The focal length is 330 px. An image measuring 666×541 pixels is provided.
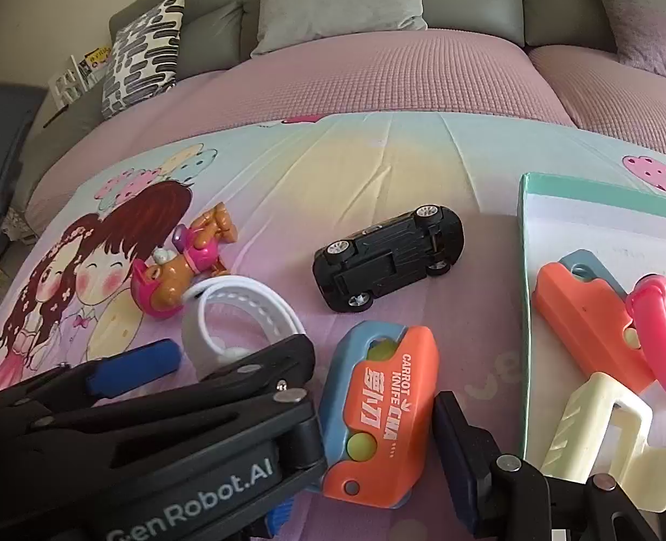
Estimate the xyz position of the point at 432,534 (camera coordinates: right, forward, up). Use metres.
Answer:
(0.034, 0.089, -0.095)

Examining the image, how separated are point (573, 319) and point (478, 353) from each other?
0.044 m

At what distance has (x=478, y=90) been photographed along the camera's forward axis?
32.1 centimetres

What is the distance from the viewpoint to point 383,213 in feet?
0.642

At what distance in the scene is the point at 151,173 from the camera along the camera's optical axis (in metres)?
0.341

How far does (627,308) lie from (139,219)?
0.357 m

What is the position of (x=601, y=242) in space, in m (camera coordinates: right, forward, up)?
(0.146, 0.140, 0.021)

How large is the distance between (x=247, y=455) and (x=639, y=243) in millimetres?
213

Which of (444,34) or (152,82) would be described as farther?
(152,82)

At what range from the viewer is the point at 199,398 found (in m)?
0.075

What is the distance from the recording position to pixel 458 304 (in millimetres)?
147

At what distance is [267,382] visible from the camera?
8.6 centimetres

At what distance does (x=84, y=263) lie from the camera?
10.48 inches

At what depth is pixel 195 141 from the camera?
376 mm

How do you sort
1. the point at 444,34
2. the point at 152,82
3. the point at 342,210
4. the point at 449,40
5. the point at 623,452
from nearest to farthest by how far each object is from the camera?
the point at 623,452
the point at 342,210
the point at 449,40
the point at 444,34
the point at 152,82

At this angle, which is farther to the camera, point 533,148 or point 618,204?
point 533,148

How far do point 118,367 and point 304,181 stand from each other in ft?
0.562

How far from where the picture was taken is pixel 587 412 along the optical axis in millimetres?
74

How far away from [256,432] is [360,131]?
26.4cm

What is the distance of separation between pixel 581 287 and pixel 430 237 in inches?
2.87

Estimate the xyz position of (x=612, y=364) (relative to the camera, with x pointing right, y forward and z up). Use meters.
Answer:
(0.102, 0.087, -0.031)

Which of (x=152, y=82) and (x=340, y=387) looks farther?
(x=152, y=82)

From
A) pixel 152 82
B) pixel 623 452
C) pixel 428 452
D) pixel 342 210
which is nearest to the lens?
pixel 623 452
